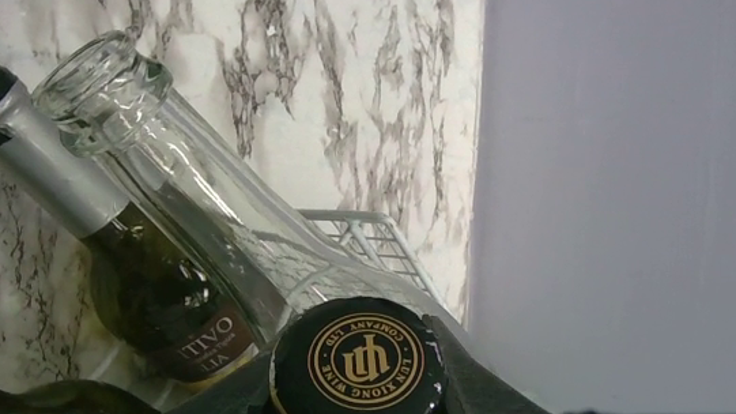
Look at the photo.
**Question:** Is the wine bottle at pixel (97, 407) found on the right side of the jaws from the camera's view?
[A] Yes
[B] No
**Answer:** B

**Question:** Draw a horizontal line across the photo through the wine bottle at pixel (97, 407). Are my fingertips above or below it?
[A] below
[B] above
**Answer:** B

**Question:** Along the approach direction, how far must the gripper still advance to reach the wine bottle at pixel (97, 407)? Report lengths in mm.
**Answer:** 13 millimetres.

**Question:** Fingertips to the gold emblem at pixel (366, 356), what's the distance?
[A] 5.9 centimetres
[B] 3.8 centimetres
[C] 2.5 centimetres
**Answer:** A

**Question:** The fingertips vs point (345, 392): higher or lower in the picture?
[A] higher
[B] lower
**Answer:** A

